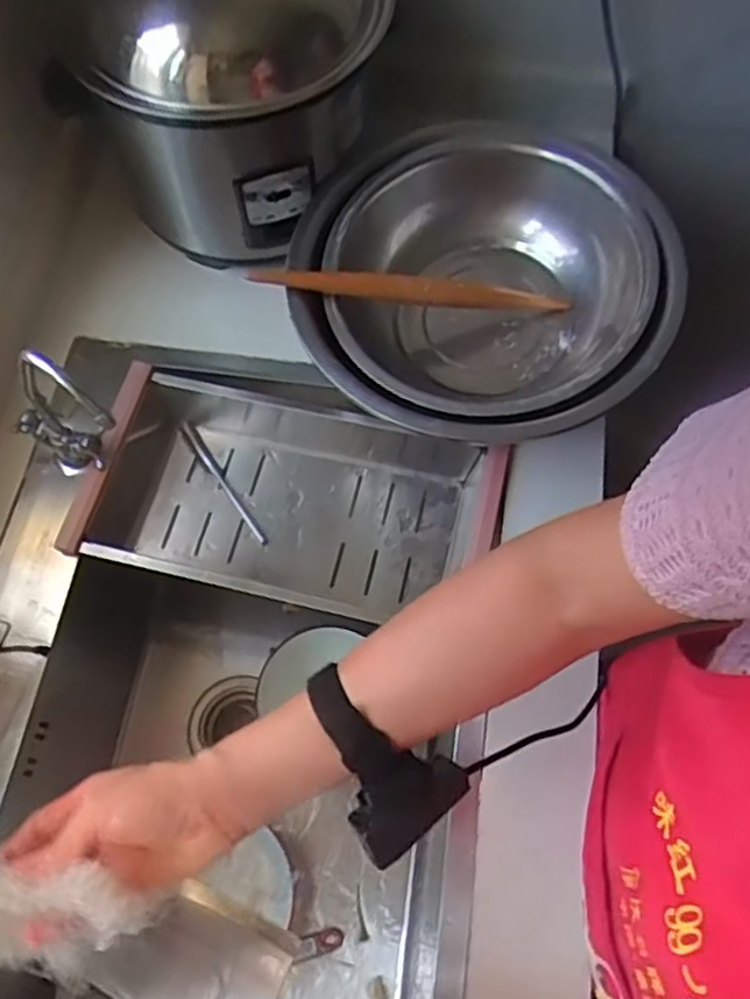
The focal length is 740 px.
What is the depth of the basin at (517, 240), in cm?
70.4
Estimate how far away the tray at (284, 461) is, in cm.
72.1
